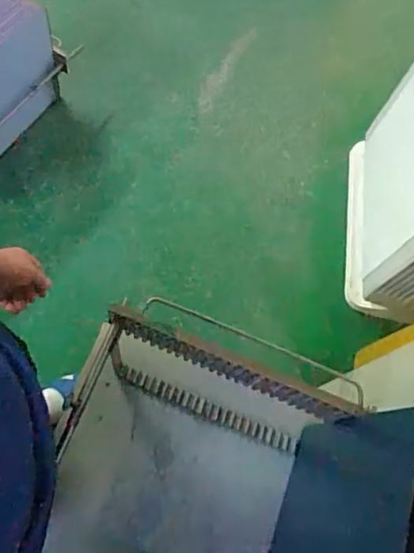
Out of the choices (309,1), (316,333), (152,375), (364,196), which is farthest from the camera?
(309,1)

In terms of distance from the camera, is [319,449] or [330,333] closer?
[319,449]

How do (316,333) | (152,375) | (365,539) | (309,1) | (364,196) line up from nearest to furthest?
(365,539) → (152,375) → (316,333) → (364,196) → (309,1)

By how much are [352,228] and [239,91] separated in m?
0.655

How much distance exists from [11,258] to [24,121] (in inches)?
42.83

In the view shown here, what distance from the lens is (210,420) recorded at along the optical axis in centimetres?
100.6

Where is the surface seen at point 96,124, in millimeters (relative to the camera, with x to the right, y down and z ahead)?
(-384, -531, 1792)

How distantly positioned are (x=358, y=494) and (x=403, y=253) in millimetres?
617

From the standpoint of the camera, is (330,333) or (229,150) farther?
(229,150)

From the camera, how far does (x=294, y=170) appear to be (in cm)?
191.6

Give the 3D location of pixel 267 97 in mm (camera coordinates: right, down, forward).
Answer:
(234, -677, 1974)

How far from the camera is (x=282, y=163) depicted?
191.9 centimetres

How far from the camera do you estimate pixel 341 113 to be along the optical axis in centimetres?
197.2

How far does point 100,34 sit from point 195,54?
407 mm

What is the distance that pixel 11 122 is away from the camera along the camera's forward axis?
1599mm

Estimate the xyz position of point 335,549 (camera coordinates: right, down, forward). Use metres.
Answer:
(0.194, 0.413, 0.920)

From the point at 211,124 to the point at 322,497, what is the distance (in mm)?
1319

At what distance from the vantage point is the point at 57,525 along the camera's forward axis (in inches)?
36.74

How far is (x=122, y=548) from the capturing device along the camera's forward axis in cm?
93.3

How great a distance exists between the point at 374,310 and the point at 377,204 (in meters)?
0.401

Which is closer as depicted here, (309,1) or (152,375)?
(152,375)

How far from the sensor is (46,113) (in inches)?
70.01

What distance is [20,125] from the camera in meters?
1.649
